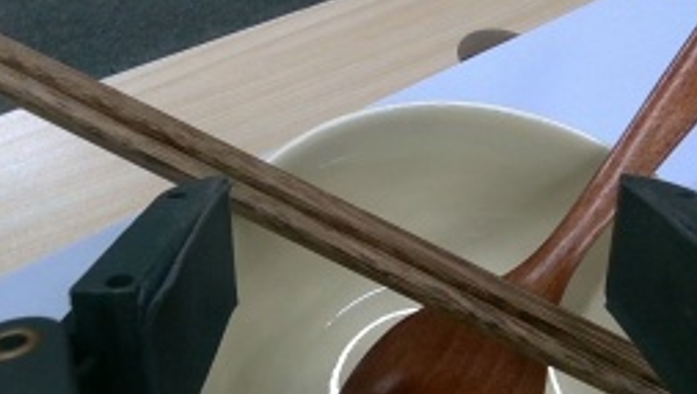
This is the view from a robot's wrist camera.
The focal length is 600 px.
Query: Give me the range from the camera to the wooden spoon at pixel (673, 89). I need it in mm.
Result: 138 millimetres.
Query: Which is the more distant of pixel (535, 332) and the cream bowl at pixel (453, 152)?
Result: The cream bowl at pixel (453, 152).
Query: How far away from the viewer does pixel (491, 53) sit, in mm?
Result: 271 millimetres.
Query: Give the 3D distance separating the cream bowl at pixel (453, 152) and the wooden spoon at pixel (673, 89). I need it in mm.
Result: 55 millimetres.
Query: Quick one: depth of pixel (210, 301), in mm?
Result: 93 millimetres.
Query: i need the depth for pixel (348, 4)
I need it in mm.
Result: 320 millimetres.
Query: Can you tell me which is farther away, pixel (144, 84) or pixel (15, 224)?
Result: Pixel (144, 84).
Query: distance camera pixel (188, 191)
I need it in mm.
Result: 94 millimetres.
